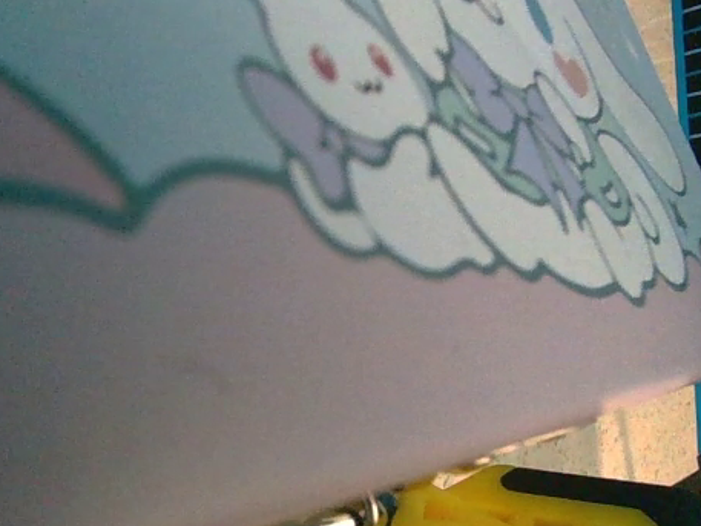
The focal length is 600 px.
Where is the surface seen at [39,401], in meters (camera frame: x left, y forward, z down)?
(0.020, 0.037, 0.009)

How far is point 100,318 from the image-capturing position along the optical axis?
0.134 feet

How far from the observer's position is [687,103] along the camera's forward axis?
572mm

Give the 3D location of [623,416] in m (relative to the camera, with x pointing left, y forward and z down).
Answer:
(-0.169, 0.379, 0.096)

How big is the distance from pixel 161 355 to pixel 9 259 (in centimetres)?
1.2

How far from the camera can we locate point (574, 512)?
117mm

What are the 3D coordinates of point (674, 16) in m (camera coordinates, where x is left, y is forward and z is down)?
(-0.281, 0.558, -0.215)

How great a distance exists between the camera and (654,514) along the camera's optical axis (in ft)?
0.380

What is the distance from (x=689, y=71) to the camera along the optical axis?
572 mm

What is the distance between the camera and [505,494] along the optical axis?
12.1cm

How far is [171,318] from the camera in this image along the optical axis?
0.144 feet

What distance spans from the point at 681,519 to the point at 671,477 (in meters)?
0.392

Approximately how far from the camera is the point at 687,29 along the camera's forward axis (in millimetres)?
571

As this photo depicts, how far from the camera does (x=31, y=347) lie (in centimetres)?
3.8
